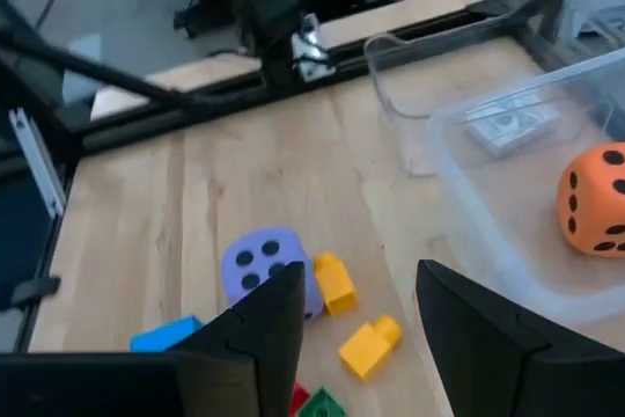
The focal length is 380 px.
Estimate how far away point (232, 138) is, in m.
0.569
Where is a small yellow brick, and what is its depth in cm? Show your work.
Position in the image: (330, 272)
Endpoints: (324, 254), (344, 309)
Span in the image = √((344 - 324)² + (309 - 254)²) = 59 px
Real span ≈ 5.8 cm
Depth = focal length · real span / span in the image = 380 · 5.8 / 59 = 37.4 cm
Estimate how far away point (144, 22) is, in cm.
268.1
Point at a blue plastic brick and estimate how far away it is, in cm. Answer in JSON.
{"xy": [157, 339], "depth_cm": 34.7}
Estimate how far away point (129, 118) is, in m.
0.614
